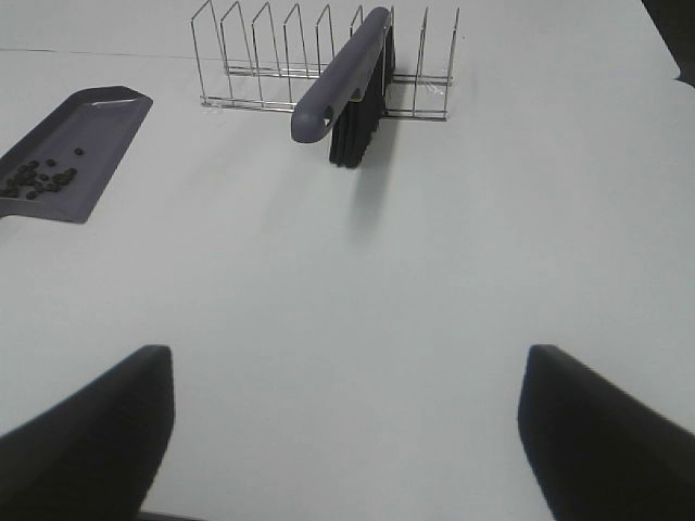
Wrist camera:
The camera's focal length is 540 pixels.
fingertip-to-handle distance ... 376 mm.
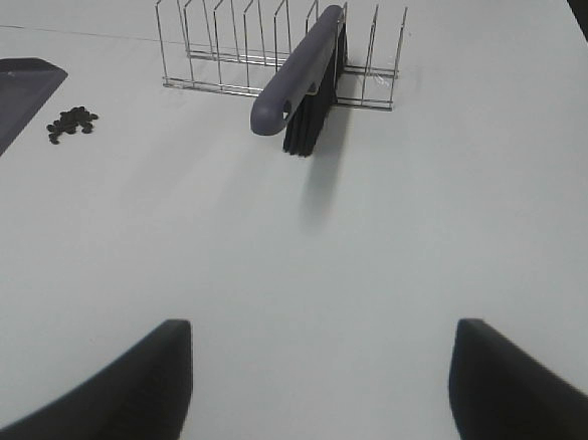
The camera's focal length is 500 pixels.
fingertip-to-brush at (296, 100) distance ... 340 mm.
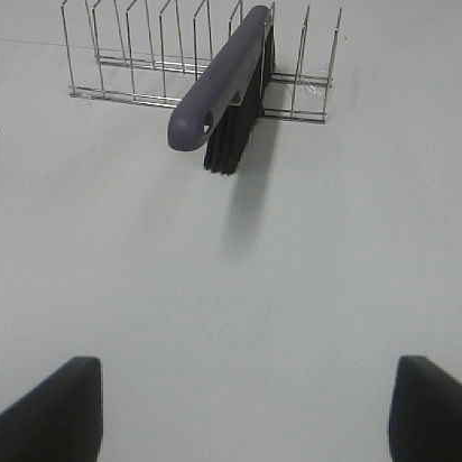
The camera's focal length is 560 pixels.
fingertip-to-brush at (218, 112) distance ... 338 mm.
